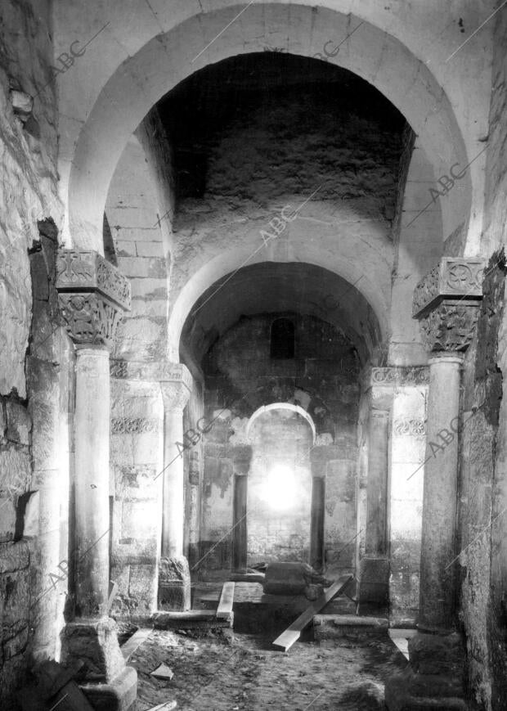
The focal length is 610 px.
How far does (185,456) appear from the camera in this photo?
421 inches

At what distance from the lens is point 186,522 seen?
10.6m

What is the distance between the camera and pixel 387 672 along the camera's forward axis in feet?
17.7

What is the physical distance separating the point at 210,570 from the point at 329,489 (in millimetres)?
2690

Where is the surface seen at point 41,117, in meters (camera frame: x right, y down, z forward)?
(-1.32, -1.48, 3.78)

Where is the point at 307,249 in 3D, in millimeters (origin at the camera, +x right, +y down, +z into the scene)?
(674, -1337, 7633)

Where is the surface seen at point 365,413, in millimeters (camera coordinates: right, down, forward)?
(1851, 956, 9992)

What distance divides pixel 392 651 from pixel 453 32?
5.42m

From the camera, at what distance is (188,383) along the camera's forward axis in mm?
7621

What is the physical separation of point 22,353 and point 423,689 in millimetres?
3251

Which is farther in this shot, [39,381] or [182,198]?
[182,198]

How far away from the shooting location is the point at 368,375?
787 cm

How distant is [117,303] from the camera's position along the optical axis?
4500mm

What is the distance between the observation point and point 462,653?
3934 millimetres

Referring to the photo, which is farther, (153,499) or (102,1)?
(153,499)

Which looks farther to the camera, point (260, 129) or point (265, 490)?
point (265, 490)

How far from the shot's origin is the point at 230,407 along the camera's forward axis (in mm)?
11766

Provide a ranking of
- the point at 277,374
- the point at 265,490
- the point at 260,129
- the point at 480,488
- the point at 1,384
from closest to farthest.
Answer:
1. the point at 1,384
2. the point at 480,488
3. the point at 260,129
4. the point at 277,374
5. the point at 265,490

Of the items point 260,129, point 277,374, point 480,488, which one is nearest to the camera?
point 480,488

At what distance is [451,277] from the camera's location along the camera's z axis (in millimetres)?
3961

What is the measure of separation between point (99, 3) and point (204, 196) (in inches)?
121

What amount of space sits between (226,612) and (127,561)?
4.19 feet

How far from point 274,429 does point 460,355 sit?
11.4 m
